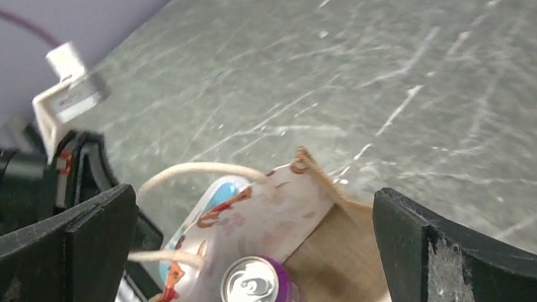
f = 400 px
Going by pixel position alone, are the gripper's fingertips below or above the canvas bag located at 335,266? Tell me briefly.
The gripper's fingertips appear above the canvas bag located at 335,266 in the frame.
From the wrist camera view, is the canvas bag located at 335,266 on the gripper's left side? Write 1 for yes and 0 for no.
0
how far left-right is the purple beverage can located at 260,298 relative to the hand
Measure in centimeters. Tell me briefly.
Approximately 0.5 cm left.
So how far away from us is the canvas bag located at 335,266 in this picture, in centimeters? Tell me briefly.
The depth is 45.6 cm.
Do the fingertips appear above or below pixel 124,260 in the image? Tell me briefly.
In the image, the fingertips are above pixel 124,260.
